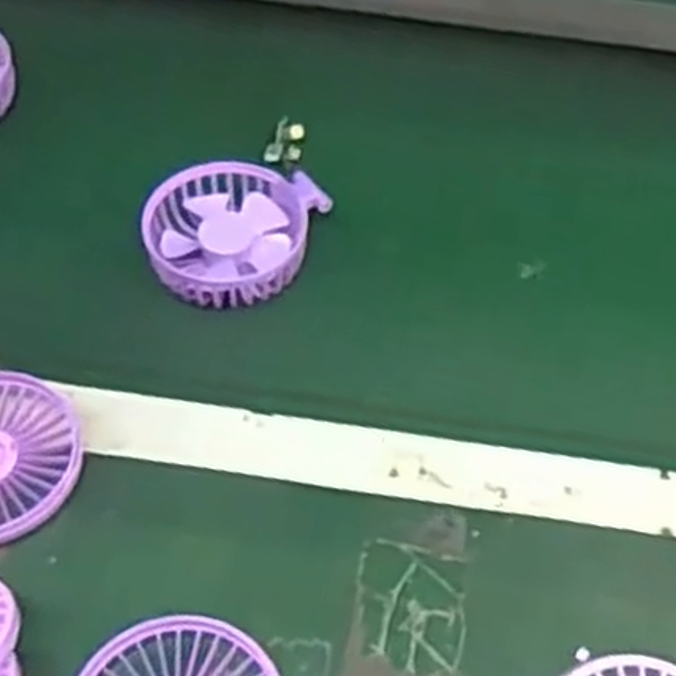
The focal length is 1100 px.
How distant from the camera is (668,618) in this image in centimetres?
47.3

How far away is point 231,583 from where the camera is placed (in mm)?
486

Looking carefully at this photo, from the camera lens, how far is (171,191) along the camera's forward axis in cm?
63.2

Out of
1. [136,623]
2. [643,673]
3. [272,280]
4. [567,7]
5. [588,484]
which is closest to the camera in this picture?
[643,673]

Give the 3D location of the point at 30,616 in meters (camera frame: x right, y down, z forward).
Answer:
(-0.131, 0.119, 0.474)

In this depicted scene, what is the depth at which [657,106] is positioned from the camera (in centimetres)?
87.6

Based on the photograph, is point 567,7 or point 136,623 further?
point 567,7

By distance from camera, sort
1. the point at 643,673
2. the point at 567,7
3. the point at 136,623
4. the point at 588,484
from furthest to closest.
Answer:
the point at 567,7, the point at 588,484, the point at 136,623, the point at 643,673

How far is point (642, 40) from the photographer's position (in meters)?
0.84

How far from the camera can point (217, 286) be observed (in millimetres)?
602

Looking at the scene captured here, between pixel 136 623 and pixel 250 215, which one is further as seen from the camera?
pixel 250 215

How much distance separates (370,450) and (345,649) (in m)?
0.10

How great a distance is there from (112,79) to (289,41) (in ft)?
0.50

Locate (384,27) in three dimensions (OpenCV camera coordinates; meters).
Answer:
(0.038, -0.251, 0.892)

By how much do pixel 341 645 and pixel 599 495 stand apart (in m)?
0.14

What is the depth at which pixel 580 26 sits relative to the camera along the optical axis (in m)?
0.83

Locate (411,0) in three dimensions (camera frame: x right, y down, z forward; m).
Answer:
(0.052, -0.240, 0.784)

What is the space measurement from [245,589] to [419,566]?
7.8cm

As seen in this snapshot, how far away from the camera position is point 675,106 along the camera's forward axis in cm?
87.4

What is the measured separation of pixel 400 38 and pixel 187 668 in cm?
58.1

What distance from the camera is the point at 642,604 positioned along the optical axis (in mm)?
474

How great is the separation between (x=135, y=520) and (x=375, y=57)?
49.8 centimetres

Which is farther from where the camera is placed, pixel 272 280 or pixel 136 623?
pixel 272 280
